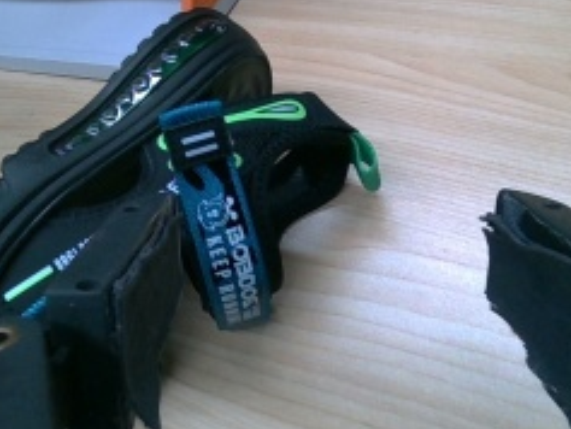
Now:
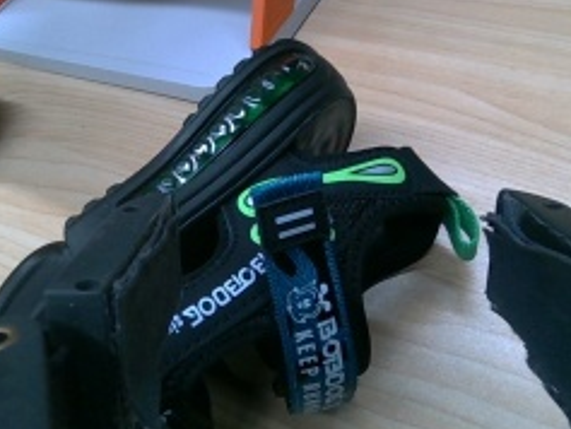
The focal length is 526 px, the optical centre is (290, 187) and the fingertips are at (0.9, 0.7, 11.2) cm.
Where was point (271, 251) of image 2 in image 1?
[180, 170]
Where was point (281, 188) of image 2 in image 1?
[184, 114]
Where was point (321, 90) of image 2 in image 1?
[232, 48]
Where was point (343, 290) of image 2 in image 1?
[248, 204]
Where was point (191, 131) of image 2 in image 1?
[115, 85]
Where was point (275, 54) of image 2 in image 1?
[191, 19]
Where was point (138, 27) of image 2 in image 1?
[80, 21]
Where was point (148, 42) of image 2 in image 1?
[89, 33]
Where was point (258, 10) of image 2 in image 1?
out of view
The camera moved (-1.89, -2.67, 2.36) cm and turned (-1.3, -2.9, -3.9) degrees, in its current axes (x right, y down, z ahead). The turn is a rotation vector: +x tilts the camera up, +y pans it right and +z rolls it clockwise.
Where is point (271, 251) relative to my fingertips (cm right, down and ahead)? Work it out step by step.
Match in image 1: (180, 170)
Lens distortion: small
Corrected for the turn = (180, 170) rotated by (1.3, 2.9, 3.9) degrees = (209, 152)
Disparity in y = 152 - 251 = -99 px
Pixels from centre = 152 - 187 = -35 px
Depth = (focal length * move down - pixels from centre * move ahead) / disparity = (526 * (-2.67) - (-35) * 2.36) / (-99) = (-1404.42 - (-82.6)) / (-99) = -1321.82 / (-99) = 13.4 cm
Right of the camera = (x - centre x) * depth / focal length = (271 - 290) * 13.4 / 526 = -0.5 cm
Down from the camera = (y - centre y) * depth / focal length = (251 - 187) * 13.4 / 526 = 1.6 cm
From the fingertips = (right, down, depth) - fingertips = (-0.5, 1.6, 13.4) - (0.9, 0.7, 11.2) = (-1.4, 0.9, 2.2) cm
Between the fingers? no
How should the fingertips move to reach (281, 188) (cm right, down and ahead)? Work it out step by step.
Match in image 1: (184, 114)
Lens distortion: small
Corrected for the turn = (184, 114) rotated by (1.3, 2.9, 3.9) degrees = (217, 96)
Disparity in y = 96 - 188 = -92 px
Pixels from centre = 96 - 187 = -91 px
Depth = (focal length * move down - pixels from centre * move ahead) / disparity = (526 * (-2.67) - (-91) * 2.36) / (-92) = (-1404.42 - (-214.76)) / (-92) = -1189.66 / (-92) = 12.9 cm
Right of the camera = (x - centre x) * depth / focal length = (281 - 290) * 12.9 / 526 = -0.2 cm
Down from the camera = (y - centre y) * depth / focal length = (188 - 187) * 12.9 / 526 = 0.0 cm
From the fingertips = (right, down, depth) - fingertips = (-0.2, 0.0, 12.9) - (0.9, 0.7, 11.2) = (-1.1, -0.7, 1.7) cm
Between the fingers? no
